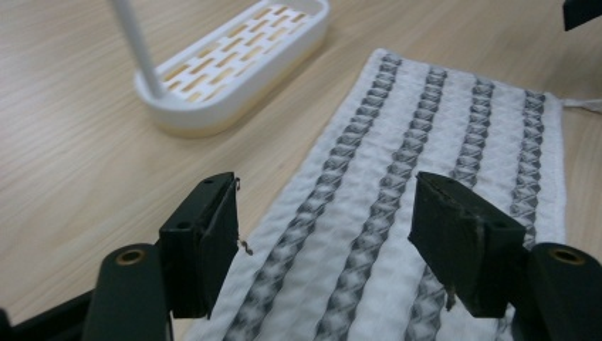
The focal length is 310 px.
measured depth of the striped towel near (426,142):
0.19 m.
camera range to the white rack near (234,64):
0.22 m.
Euclidean distance the white rack near (234,64) to the striped towel near (426,142):
0.14 m.
the spot at pixel (402,97) distance to camera:
0.22 m.
measured depth of the spot at pixel (335,280):
0.14 m.
distance to the spot at pixel (40,262) minus distance to the spot at pixel (199,196):
0.06 m.
nearest to cam (the spot at pixel (422,296)|the spot at pixel (581,54)):
The spot at pixel (422,296).
